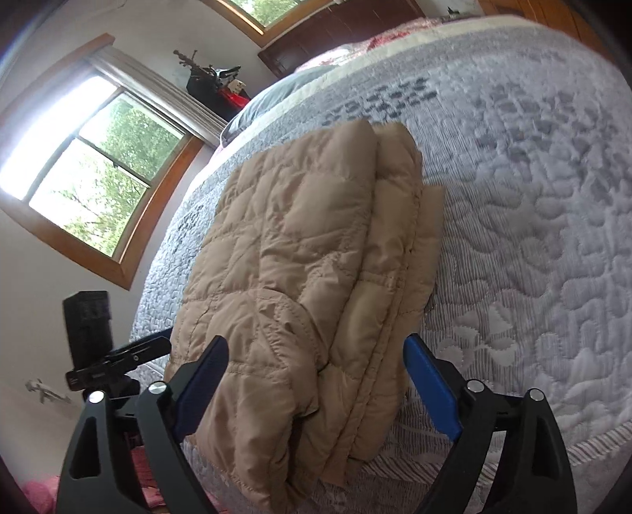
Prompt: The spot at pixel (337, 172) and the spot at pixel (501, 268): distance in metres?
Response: 0.120 m

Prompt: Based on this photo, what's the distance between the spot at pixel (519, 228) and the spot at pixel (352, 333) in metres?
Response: 0.134 m

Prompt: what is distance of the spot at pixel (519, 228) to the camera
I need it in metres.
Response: 0.123 m

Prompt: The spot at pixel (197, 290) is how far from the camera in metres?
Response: 0.191 m

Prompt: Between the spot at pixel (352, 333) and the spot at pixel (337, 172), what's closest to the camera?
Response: the spot at pixel (352, 333)

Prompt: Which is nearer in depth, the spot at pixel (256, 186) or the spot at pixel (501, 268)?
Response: the spot at pixel (501, 268)

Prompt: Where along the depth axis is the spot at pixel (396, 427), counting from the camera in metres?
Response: 0.121 m

